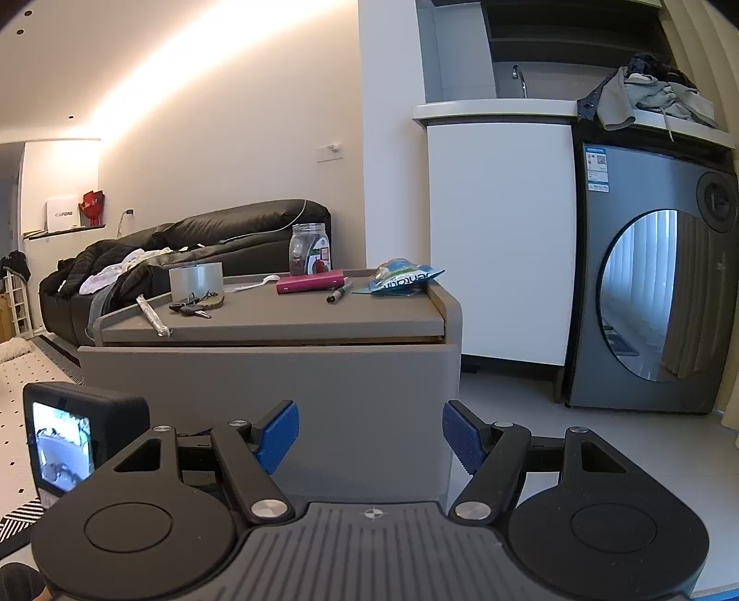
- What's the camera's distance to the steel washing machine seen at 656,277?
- 70.6 cm
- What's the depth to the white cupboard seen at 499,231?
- 93.5 cm
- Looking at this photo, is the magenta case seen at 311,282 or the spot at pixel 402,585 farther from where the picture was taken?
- the magenta case seen at 311,282
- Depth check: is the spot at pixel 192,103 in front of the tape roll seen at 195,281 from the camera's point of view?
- no
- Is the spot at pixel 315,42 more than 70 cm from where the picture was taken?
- yes
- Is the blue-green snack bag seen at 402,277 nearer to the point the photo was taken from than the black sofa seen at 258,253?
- yes
